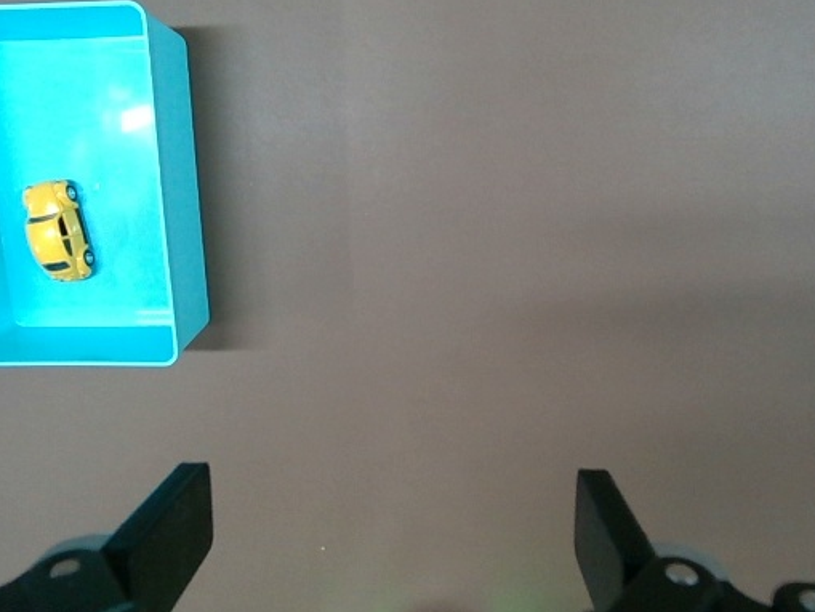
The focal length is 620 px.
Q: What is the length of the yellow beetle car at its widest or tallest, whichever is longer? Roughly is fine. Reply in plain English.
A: In real life, the yellow beetle car is about 0.10 m long.
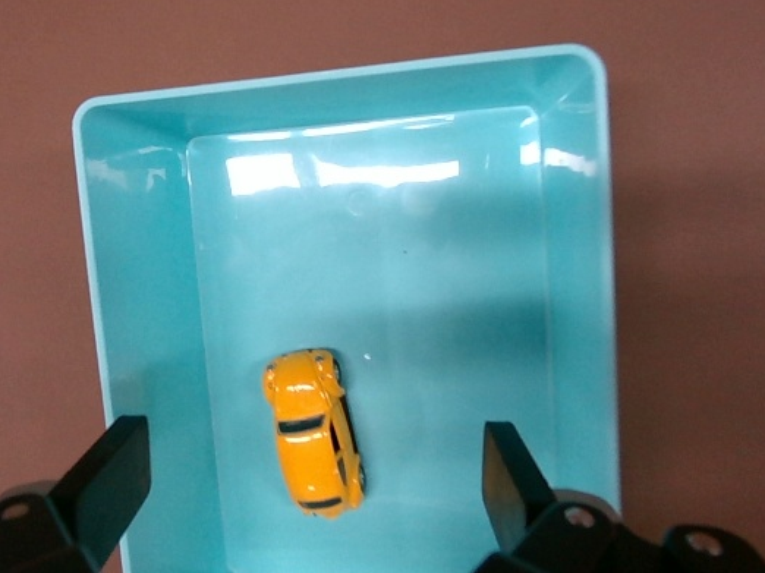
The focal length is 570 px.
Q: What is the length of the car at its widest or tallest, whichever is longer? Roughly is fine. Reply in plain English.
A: In real life, the car is about 0.10 m long.
